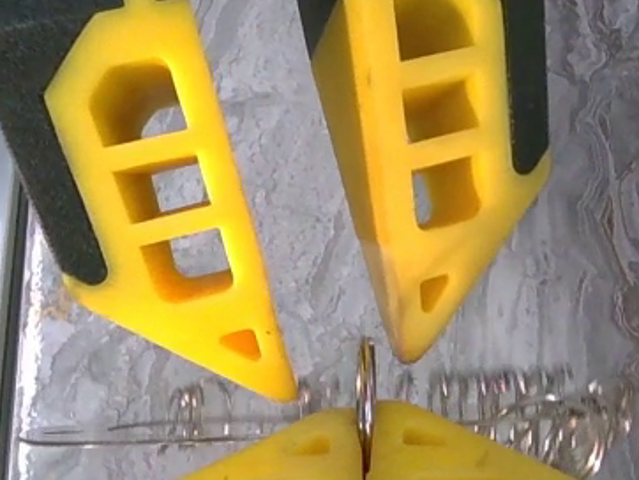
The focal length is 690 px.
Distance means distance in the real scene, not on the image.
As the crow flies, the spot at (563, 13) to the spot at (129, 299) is 340 mm.
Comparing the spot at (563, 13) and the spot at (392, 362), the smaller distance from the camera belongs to the spot at (392, 362).
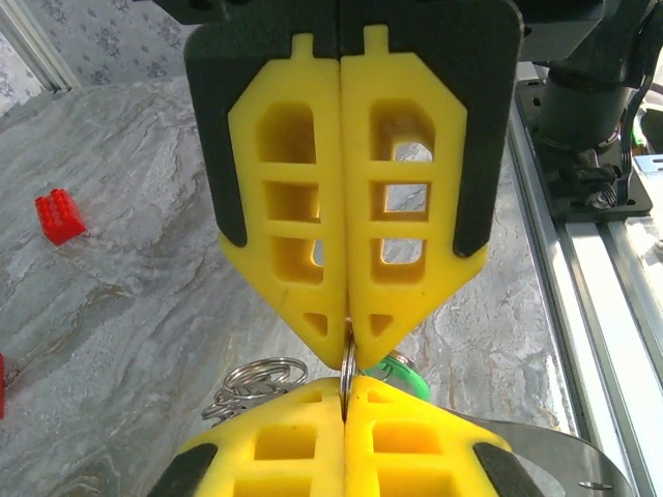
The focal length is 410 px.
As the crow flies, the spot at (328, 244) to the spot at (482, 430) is 41 mm.
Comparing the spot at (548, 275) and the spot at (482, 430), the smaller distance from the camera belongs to the spot at (482, 430).
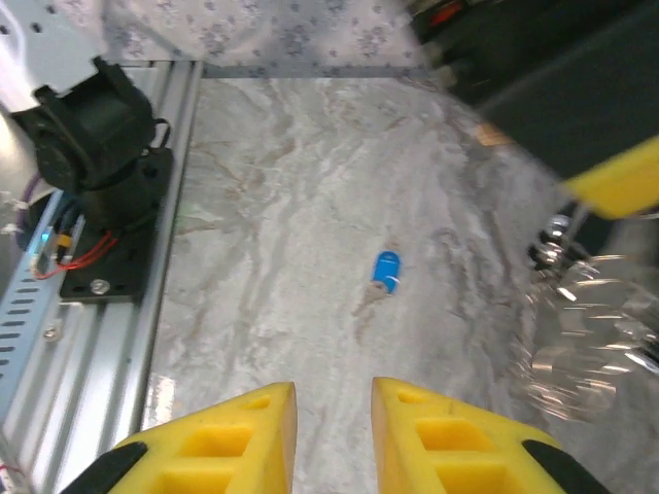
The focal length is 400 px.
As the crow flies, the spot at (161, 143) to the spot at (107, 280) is 197 mm.
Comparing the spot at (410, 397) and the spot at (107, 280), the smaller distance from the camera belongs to the spot at (410, 397).
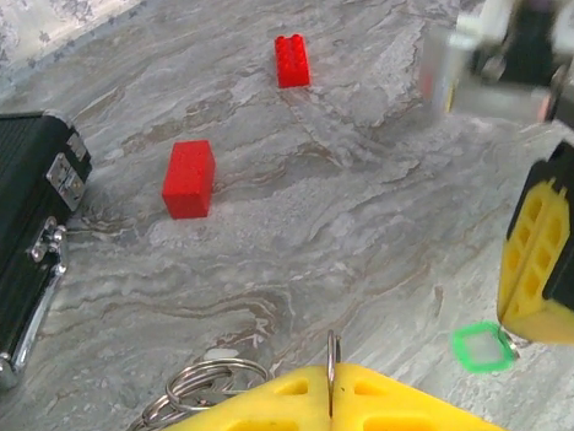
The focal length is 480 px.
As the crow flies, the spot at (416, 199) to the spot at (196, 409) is 218 mm.
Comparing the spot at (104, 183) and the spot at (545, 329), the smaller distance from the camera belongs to the spot at (545, 329).
